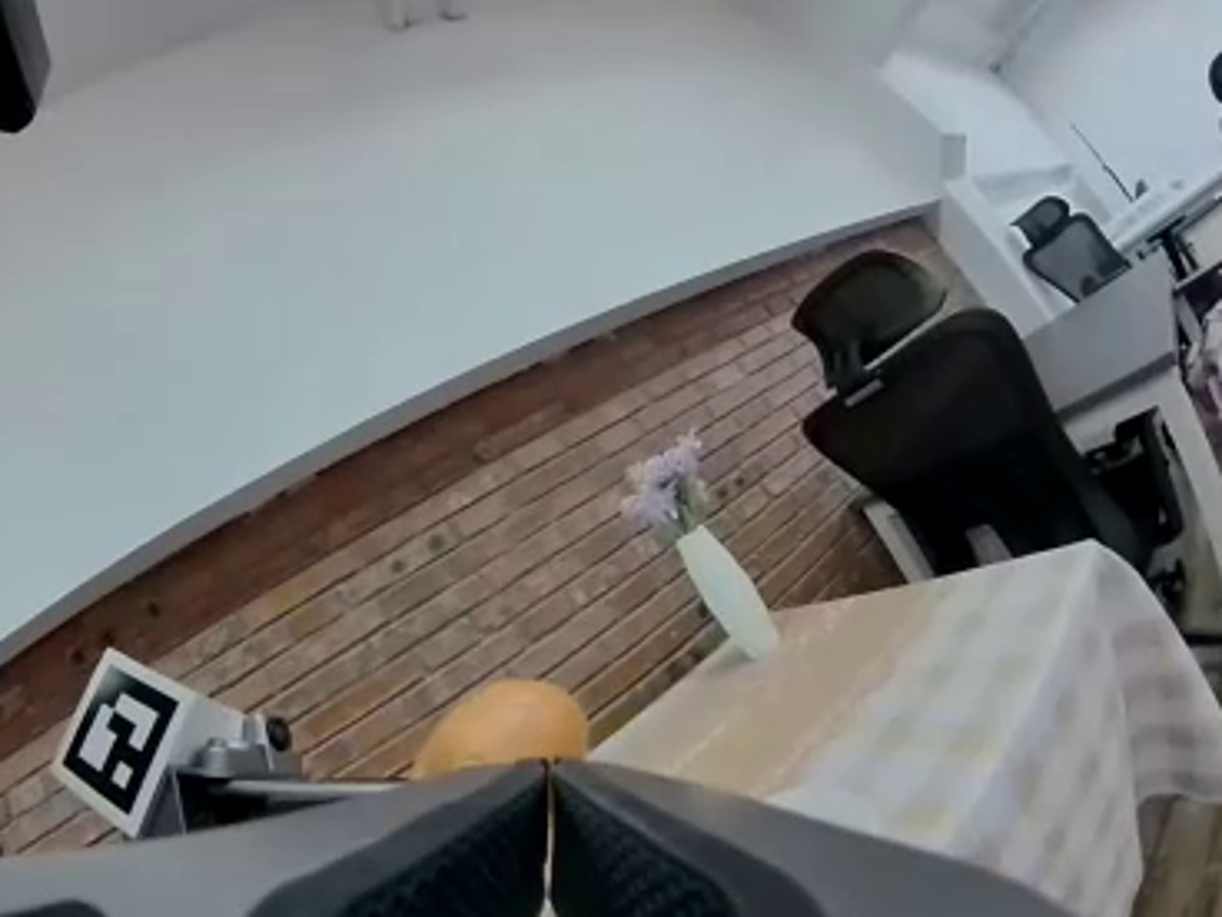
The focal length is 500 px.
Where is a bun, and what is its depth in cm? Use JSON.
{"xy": [496, 732], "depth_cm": 19.2}
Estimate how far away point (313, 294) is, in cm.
91.7
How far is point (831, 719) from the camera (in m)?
0.426
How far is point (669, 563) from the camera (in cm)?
104.8
